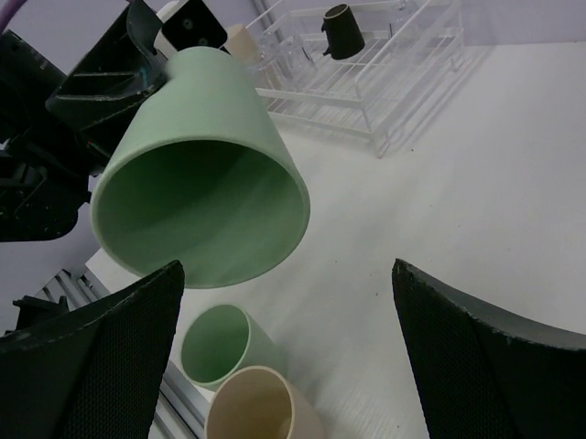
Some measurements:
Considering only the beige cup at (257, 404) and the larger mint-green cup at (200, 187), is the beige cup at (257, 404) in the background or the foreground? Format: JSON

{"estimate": "the background"}

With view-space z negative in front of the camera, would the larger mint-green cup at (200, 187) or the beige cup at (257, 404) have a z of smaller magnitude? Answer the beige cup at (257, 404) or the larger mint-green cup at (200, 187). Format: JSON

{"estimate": "the larger mint-green cup"}

